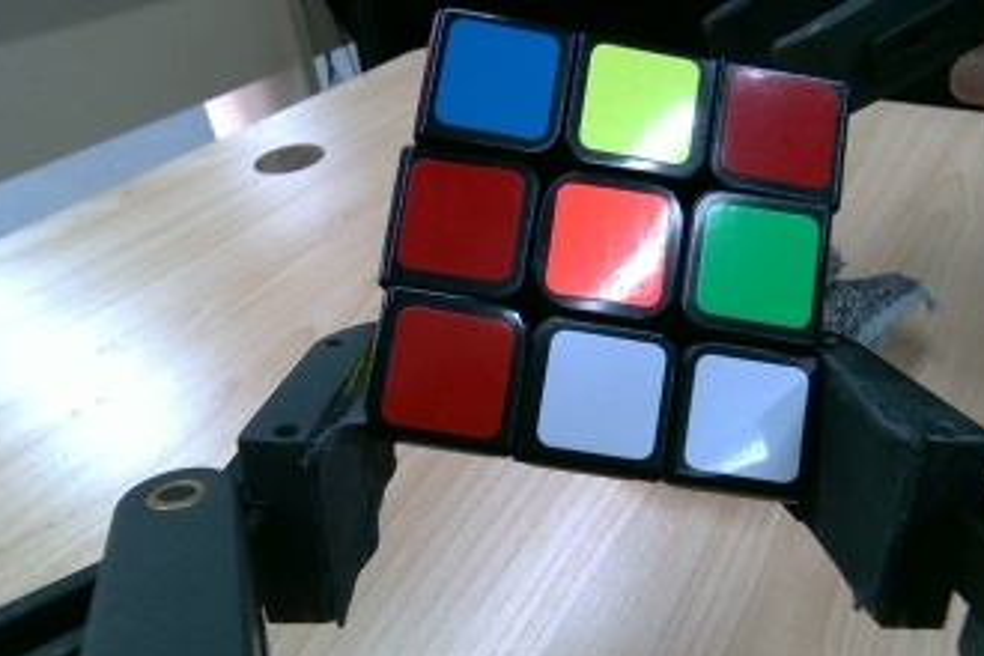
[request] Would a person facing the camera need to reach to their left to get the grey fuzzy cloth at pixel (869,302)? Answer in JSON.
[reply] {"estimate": "yes"}
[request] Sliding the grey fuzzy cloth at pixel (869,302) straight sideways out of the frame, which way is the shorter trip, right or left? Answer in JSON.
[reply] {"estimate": "right"}
